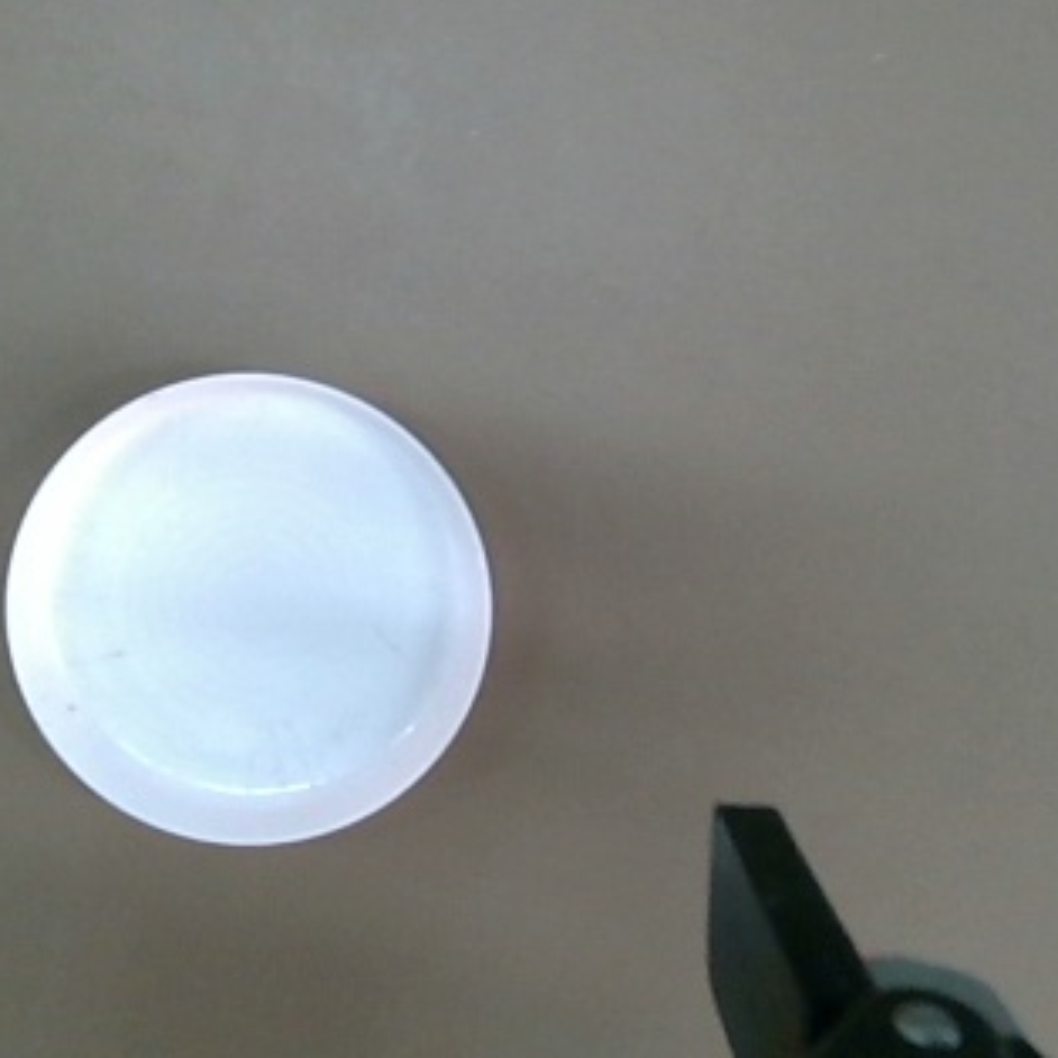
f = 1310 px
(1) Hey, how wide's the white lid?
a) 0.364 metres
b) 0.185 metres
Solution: b) 0.185 metres
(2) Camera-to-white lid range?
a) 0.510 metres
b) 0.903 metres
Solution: a) 0.510 metres
